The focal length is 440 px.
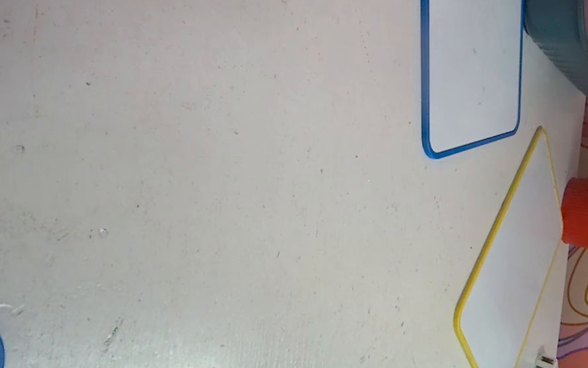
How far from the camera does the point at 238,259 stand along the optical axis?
0.26 meters

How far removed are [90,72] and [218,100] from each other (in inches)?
2.42

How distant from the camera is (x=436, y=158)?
0.39 m

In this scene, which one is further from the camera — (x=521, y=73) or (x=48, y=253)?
(x=521, y=73)

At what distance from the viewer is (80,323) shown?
8.17 inches

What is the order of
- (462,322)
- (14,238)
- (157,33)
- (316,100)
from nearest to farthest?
(14,238) → (157,33) → (316,100) → (462,322)

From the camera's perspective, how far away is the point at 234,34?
0.24m

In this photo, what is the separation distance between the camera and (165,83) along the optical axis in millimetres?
217

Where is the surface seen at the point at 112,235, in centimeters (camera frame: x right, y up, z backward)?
(-7.9, -2.1, -21.1)

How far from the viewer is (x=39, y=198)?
19.1 centimetres

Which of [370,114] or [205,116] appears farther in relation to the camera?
[370,114]

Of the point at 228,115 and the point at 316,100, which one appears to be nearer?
the point at 228,115

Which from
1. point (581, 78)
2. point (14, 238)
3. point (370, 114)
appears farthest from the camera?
point (581, 78)

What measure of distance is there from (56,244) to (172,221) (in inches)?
1.96

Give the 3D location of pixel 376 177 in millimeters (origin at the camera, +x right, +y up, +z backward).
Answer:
(65, 5, -333)

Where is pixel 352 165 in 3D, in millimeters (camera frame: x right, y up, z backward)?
(44, 13, -313)

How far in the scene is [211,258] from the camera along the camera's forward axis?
0.25 m

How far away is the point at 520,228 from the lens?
21.25 inches

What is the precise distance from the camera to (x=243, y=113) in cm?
24.8

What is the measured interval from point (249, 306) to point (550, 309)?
61.1 centimetres

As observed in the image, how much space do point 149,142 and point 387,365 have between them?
0.878ft

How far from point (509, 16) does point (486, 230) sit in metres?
0.23

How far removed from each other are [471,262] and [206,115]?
1.130 feet
